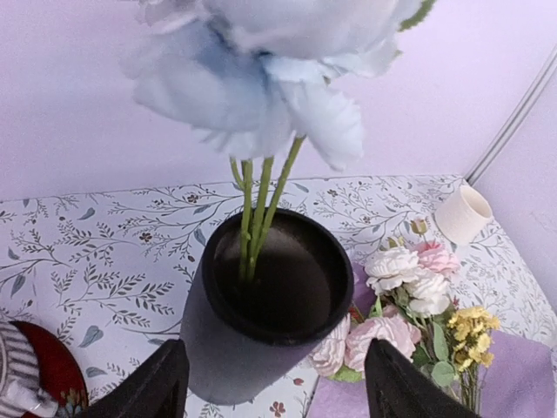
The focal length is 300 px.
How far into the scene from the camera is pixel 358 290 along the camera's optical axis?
1.270 feet

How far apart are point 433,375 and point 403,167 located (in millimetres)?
447

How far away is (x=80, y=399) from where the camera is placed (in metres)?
0.194

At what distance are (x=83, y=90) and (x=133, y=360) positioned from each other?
0.292 m

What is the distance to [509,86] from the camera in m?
0.505

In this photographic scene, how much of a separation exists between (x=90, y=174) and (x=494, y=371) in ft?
2.241

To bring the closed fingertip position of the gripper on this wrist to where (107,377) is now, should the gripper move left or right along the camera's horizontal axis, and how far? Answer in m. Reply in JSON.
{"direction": "left", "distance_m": 0.168}

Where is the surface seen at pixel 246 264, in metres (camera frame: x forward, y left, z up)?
(0.132, 0.013, -0.027)

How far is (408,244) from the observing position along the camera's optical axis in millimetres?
480

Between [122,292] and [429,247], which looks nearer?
[122,292]

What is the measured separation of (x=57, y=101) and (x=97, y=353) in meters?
0.275

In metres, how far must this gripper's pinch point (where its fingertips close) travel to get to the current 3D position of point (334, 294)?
0.050

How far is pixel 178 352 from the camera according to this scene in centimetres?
8.5

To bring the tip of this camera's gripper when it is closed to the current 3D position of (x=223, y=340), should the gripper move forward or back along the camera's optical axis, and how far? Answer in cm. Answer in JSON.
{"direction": "forward", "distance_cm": 2.4}

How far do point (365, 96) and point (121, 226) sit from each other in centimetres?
39.5

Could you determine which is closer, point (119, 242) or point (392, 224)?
point (119, 242)

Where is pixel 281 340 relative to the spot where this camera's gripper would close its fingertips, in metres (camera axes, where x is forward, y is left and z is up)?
(0.013, -0.002, 0.000)

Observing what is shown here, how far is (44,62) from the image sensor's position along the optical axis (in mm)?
217

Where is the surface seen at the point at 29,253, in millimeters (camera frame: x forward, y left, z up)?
(278, 308, -60)

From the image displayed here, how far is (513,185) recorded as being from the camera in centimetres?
64.2

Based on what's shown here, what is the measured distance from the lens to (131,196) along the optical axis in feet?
1.264

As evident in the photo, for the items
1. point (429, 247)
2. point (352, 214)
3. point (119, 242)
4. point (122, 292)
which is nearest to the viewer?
point (122, 292)

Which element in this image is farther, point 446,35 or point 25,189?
point 446,35

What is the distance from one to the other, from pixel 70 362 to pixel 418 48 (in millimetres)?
588

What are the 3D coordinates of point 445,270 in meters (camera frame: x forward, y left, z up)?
(0.354, -0.231, -0.088)

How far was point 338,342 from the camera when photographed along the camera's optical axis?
0.896 ft

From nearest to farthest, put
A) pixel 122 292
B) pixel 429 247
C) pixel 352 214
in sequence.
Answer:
1. pixel 122 292
2. pixel 429 247
3. pixel 352 214
